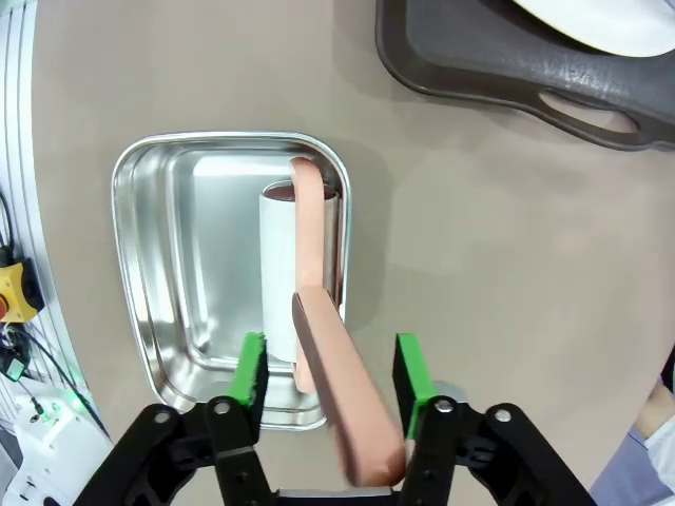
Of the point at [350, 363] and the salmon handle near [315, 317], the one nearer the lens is the point at [350, 363].
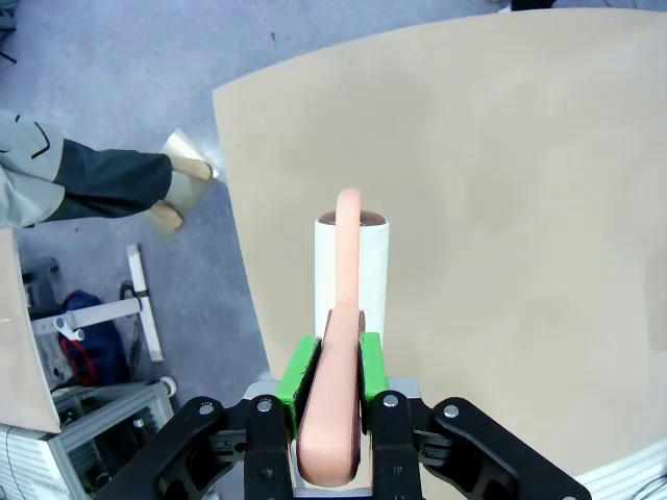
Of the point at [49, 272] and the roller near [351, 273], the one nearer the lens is the roller near [351, 273].
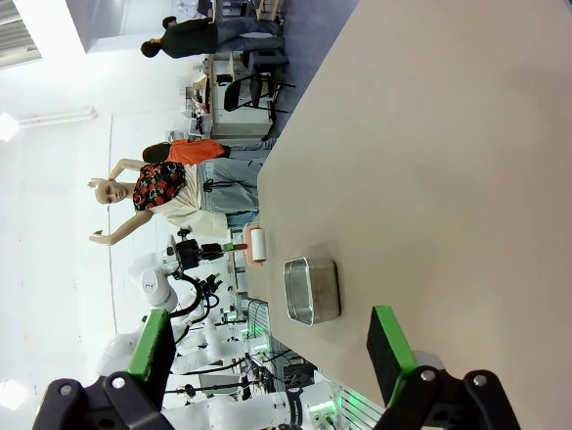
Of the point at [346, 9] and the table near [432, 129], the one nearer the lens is the table near [432, 129].
